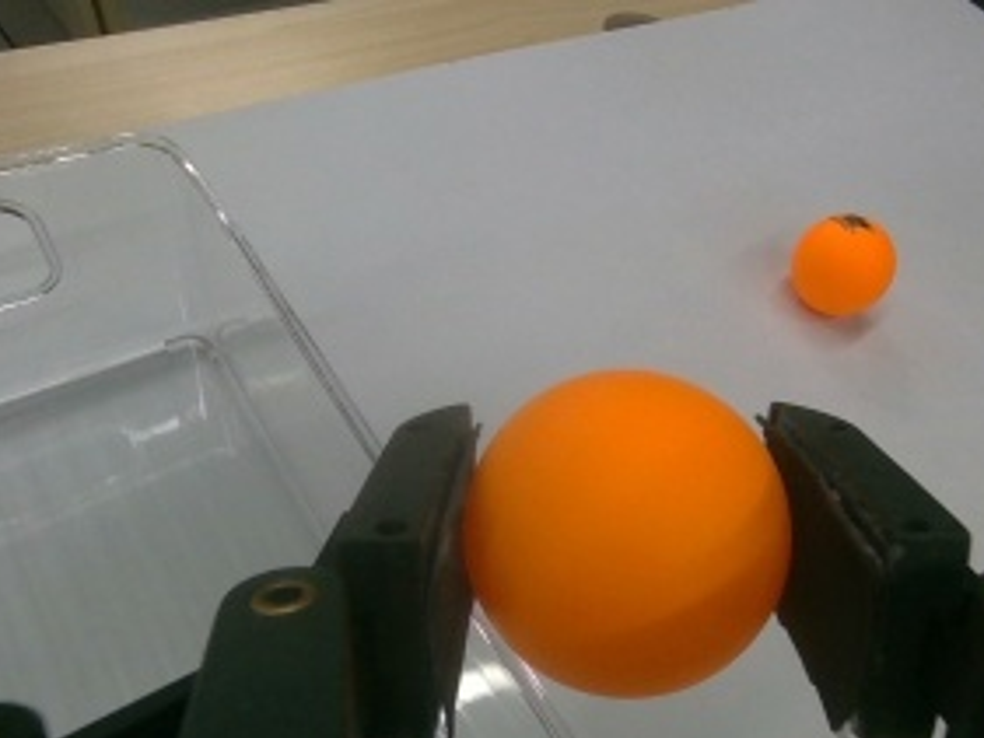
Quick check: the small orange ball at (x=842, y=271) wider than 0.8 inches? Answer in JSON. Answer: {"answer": true}
